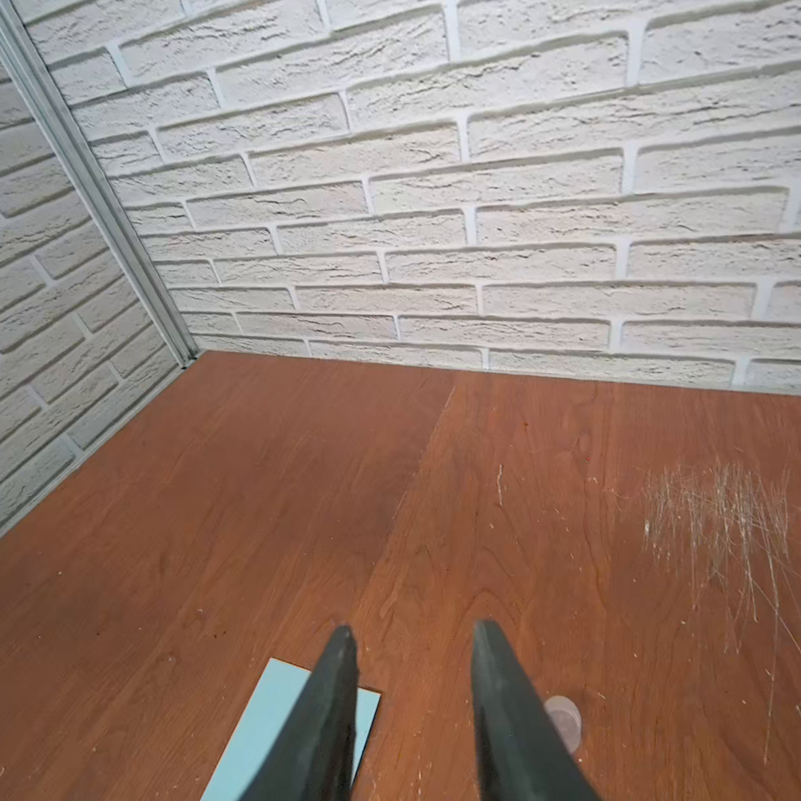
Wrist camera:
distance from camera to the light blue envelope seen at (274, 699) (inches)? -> ~14.7 in.
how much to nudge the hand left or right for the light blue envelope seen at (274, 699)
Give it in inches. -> Left by 4.4 in.
